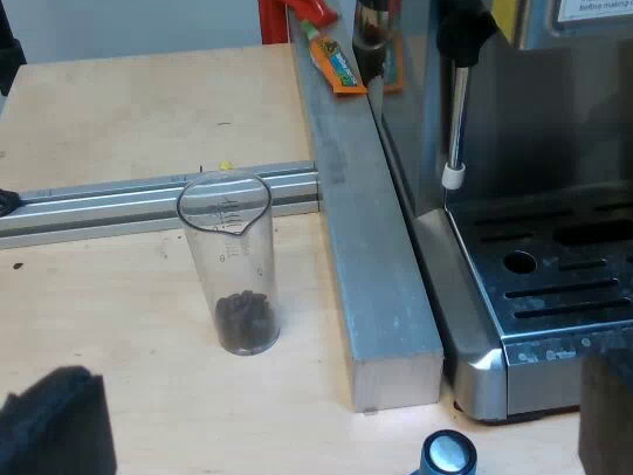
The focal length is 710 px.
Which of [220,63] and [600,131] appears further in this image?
[220,63]

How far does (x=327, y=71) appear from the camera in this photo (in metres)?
0.585

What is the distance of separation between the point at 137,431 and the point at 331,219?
0.579 feet

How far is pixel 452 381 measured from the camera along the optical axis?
400 mm

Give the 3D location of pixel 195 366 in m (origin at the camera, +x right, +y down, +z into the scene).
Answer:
(-0.076, 0.081, 0.446)

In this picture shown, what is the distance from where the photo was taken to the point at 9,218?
20.33 inches

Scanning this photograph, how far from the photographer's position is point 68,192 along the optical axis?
1.744 feet

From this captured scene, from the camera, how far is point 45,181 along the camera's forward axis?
1.937 feet

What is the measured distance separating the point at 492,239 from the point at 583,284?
6.0 centimetres

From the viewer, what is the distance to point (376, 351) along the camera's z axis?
384 mm

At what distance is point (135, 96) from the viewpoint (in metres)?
0.681

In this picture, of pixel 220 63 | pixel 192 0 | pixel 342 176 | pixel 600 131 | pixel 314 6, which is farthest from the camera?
pixel 192 0

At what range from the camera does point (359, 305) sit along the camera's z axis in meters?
0.409

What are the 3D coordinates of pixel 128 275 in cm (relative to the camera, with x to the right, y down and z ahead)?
(-13.4, 2.7, 50.7)

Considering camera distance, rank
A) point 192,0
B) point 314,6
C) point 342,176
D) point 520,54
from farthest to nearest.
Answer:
point 192,0 > point 314,6 > point 342,176 > point 520,54

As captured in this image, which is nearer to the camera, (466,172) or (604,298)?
(604,298)

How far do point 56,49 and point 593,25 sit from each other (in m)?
1.178

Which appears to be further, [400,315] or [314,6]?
[314,6]

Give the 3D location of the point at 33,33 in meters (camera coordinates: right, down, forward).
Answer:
(-0.487, -0.351, 1.247)

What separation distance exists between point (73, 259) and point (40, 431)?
0.449 metres

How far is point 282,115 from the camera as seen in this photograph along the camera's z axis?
2.123 feet

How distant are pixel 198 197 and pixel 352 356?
0.125 meters

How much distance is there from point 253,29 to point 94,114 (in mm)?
683
